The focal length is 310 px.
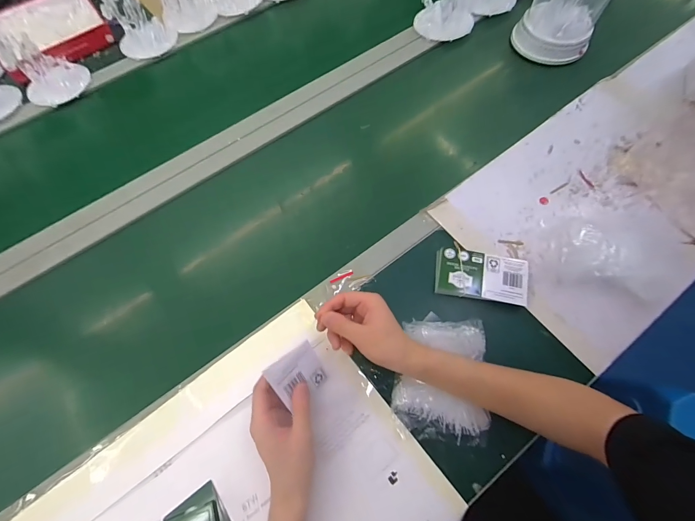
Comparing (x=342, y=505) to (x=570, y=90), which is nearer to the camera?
(x=342, y=505)

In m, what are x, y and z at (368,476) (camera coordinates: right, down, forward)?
(0.026, 0.267, 0.378)

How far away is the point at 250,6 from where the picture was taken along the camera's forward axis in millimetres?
750

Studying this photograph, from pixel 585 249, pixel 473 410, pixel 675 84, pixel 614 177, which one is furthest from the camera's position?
pixel 675 84

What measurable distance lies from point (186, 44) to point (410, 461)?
0.95 metres

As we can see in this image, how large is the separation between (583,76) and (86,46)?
1.09m

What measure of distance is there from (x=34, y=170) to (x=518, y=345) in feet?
3.06

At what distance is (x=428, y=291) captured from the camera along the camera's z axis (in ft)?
1.57

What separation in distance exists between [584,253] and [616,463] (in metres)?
0.26

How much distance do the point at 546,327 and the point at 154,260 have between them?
3.724ft

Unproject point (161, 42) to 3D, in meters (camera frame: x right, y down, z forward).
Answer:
(-0.428, -0.500, 0.705)

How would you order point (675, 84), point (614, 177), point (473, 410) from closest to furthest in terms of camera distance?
point (473, 410)
point (614, 177)
point (675, 84)

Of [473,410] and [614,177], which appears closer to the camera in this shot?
[473,410]

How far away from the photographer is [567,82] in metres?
0.63

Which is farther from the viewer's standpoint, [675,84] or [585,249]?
[675,84]

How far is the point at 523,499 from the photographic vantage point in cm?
42.4

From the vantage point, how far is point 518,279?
456mm

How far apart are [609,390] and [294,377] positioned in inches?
30.89

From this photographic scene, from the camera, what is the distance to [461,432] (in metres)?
0.38

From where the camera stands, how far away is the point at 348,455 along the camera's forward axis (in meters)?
0.38

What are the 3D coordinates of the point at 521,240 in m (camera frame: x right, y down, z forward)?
(0.281, -0.032, 0.496)

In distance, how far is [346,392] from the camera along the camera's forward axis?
411 mm

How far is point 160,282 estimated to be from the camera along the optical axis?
1087mm
